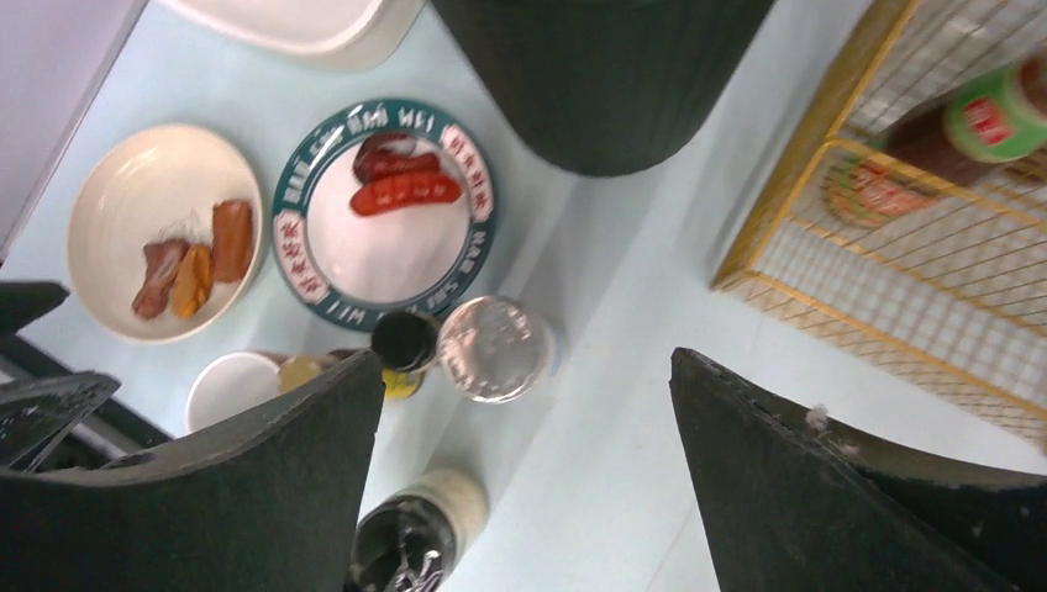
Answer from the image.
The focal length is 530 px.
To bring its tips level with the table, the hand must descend 279 mm.
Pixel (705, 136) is 0 mm above the table.
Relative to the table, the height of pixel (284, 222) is 19 mm.
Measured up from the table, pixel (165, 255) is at 16 mm.
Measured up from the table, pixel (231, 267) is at 18 mm.
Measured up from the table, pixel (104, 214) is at 15 mm.
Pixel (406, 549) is 114 mm above the table.
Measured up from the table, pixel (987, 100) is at 180 mm.
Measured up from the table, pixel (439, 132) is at 15 mm.
